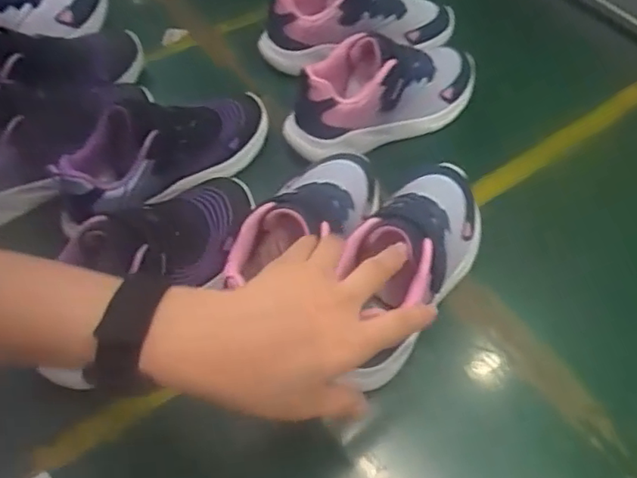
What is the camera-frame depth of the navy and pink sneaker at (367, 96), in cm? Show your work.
Opposite edges: (283, 124), (475, 64)
Actual span parallel to the image plane ≈ 19.4 cm
Span in pixels = √((475 − 283)² + (124 − 64)²) = 201 px
Focal length ≈ 600 px
Depth = focal length × actual span / span in pixels = 600 × 19.4 / 201 = 57.9 cm
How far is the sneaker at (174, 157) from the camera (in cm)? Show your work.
Opposite edges: (56, 171), (269, 119)
Actual span parallel to the image plane ≈ 18.9 cm
Span in pixels = √((269 − 56)² + (171 − 119)²) = 219 px
Depth = focal length × actual span / span in pixels = 600 × 18.9 / 219 = 51.8 cm
